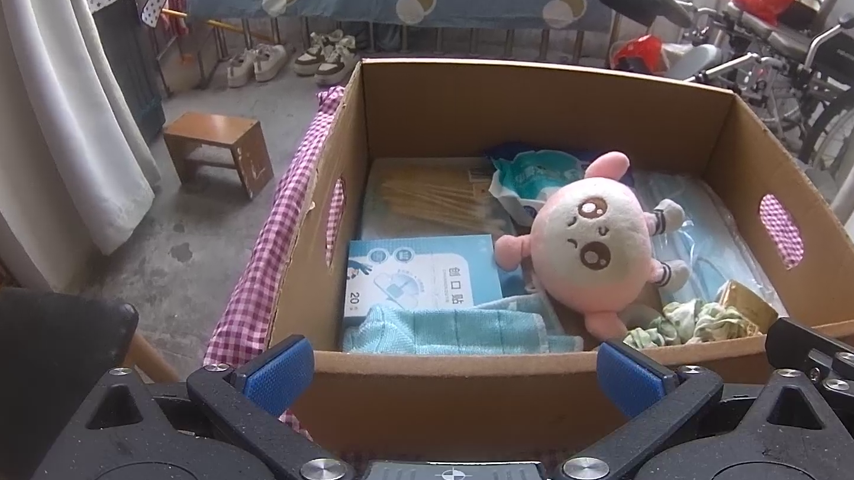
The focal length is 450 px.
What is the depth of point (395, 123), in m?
0.383
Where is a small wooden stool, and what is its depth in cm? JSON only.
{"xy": [241, 135], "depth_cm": 97.2}
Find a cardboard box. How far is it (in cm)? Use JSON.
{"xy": [514, 406], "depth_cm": 18.6}
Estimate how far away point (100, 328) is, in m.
0.335
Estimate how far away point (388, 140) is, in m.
0.395
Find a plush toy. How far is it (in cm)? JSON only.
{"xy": [587, 244], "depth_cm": 27.0}
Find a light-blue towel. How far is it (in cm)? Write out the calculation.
Position in the image: (514, 324)
Edge pixels: (349, 327), (559, 323)
Span in the image = √((559 − 349)² + (327 − 323)²) = 210 px
Physical span ≈ 13.9 cm
Depth = focal length × physical span / span in the image = 450 × 13.9 / 210 = 29.8 cm
